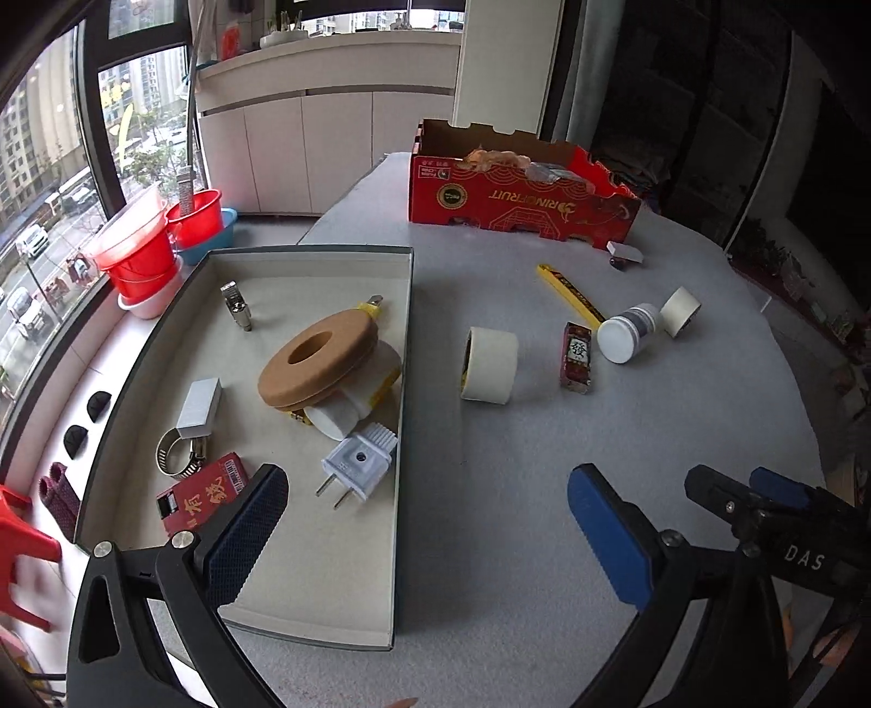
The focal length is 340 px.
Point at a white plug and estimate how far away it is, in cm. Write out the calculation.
Location: (357, 463)
Edges: (334, 449), (379, 481)
Size in the image = √((379 - 334)² + (481 - 449)²) = 55 px
True size ≈ 3.1 cm
Depth = focal length · true size / size in the image = 340 · 3.1 / 55 = 19.2 cm
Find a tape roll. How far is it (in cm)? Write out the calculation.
Location: (489, 365)
Edges: (484, 402), (495, 329)
Size in the image = √((495 - 484)² + (402 - 329)²) = 74 px
True size ≈ 4.6 cm
Depth = focal length · true size / size in the image = 340 · 4.6 / 74 = 21.1 cm
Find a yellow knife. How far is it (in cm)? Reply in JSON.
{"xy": [572, 294], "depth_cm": 30.4}
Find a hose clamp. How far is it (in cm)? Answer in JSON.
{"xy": [177, 452], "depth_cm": 17.8}
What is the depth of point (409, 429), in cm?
21.5
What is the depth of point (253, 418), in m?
0.202
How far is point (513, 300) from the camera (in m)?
0.303
